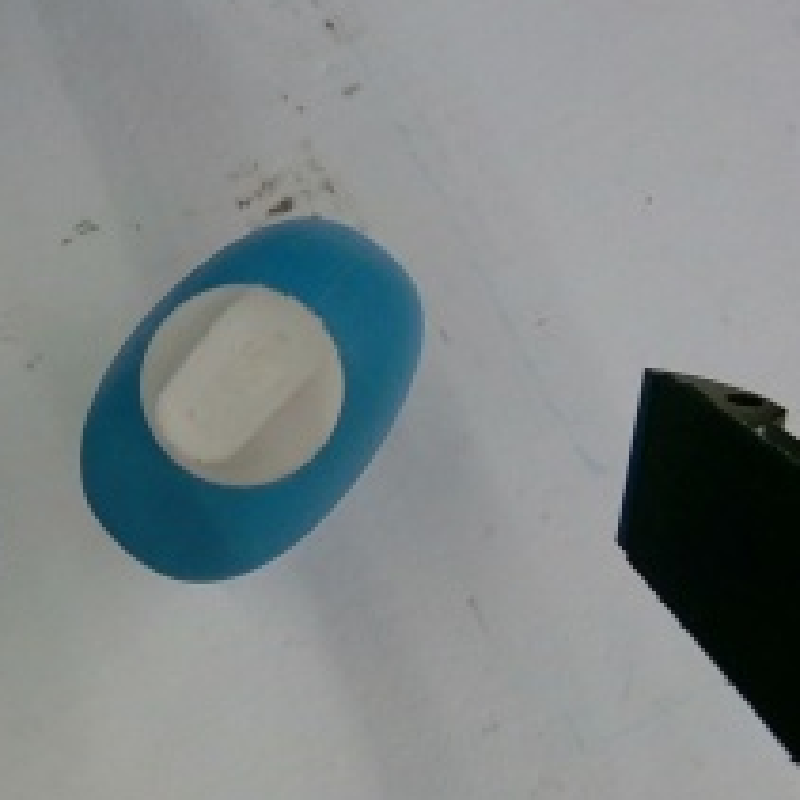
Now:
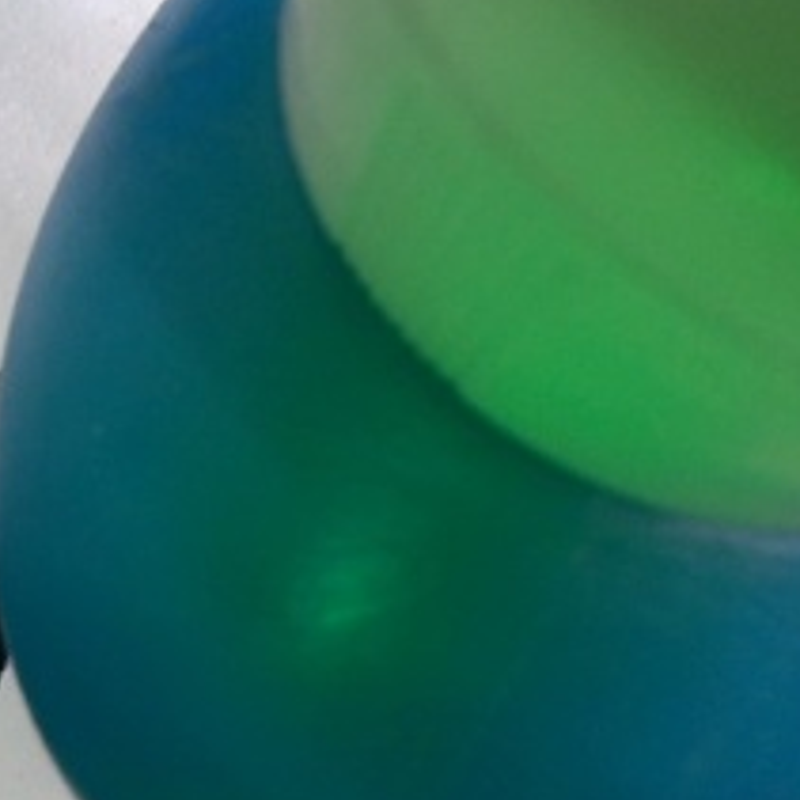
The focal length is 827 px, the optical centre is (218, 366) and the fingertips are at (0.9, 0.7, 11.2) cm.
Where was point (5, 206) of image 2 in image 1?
[158, 201]
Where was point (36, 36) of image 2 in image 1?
[209, 81]
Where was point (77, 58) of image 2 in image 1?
[231, 104]
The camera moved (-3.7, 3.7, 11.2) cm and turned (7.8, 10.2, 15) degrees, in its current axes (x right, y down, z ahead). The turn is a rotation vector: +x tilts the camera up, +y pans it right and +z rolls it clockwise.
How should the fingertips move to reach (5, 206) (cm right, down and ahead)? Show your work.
Same point in image 1: (158, 201)
Lens distortion: small
Without the rotation = (158, 201) rotated by (-7.8, -10.2, -15) degrees = (-17, 352)
Shift in y = 352 − 206 = 146 px
Pixels from centre = 352 − 366 = -14 px
Depth = (focal length × move down − pixels from centre × move ahead) ÷ shift = (827 × 3.7 − (-14) × 11.2) ÷ 146 = (3059.9 − (-156.8)) ÷ 146 = 3216.7 ÷ 146 = 22.0 cm
Right of the camera = (x − centre x) × depth ÷ focal length = (5 − 218) × 22.0 ÷ 827 = -5.7 cm
Down from the camera = (y − centre y) × depth ÷ focal length = (206 − 366) × 22.0 ÷ 827 = -4.3 cm
Offset = (right, down, depth) − fingertips = (-5.7, -4.3, 22.0) − (0.9, 0.7, 11.2) = (-6.6, -5.0, 10.8) cm
If I closed now, would that point be between the fingertips? no
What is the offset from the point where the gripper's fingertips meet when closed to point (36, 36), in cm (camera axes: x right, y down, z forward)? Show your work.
Same point in image 1: (209, 81)
Lens distortion: small
Without the rotation = (209, 81) rotated by (-7.8, -10.2, -15) degrees = (6, 226)
Shift in y = 226 − 36 = 190 px
Pixels from centre = 226 − 366 = -140 px
Depth = (focal length × move down − pixels from centre × move ahead) ÷ shift = (827 × 3.7 − (-140) × 11.2) ÷ 190 = (3059.9 − (-1568)) ÷ 190 = 4627.9 ÷ 190 = 24.4 cm
Right of the camera = (x − centre x) × depth ÷ focal length = (36 − 218) × 24.4 ÷ 827 = -5.4 cm
Down from the camera = (y − centre y) × depth ÷ focal length = (36 − 366) × 24.4 ÷ 827 = -9.7 cm
Offset = (right, down, depth) − fingertips = (-5.4, -9.7, 24.4) − (0.9, 0.7, 11.2) = (-6.3, -10.4, 13.2) cm
If I closed now, would that point be between the fingertips? no
